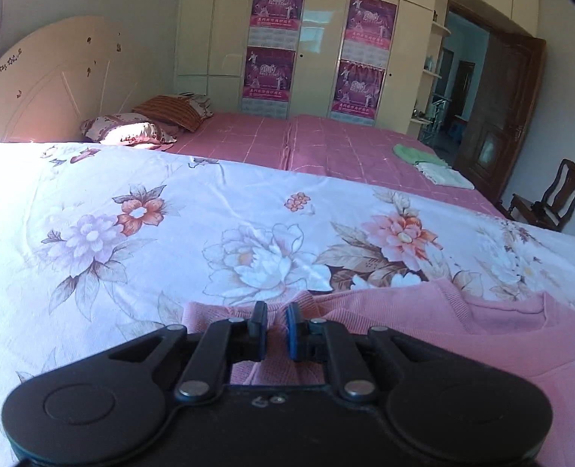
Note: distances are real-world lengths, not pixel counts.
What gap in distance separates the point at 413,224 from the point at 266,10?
7.458ft

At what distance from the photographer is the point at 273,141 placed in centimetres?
137.7

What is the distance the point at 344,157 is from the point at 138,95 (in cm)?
134.9

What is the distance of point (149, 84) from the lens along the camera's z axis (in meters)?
1.57

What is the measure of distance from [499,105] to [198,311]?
349.3cm

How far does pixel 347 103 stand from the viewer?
2194 mm

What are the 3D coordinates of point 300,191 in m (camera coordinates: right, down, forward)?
(0.016, -0.051, 0.337)

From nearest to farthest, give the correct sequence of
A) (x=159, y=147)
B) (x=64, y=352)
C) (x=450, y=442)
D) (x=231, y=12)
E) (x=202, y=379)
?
(x=450, y=442) < (x=202, y=379) < (x=64, y=352) < (x=159, y=147) < (x=231, y=12)

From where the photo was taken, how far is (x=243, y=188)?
1.066 ft

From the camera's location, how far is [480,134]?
2.61 metres

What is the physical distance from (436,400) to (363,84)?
8.205ft

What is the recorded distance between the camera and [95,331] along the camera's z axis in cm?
15.3

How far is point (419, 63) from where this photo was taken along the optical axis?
76.46 inches

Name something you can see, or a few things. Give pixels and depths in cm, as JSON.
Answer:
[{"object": "flowered sheet", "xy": [172, 227], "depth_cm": 25.2}, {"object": "pink sweater", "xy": [455, 336], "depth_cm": 17.2}]

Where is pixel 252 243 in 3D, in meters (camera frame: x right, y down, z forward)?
(-0.032, 0.009, 0.252)

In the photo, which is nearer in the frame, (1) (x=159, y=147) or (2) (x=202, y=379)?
(2) (x=202, y=379)

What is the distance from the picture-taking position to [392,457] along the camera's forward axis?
38 millimetres

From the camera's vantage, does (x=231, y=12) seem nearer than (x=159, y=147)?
No
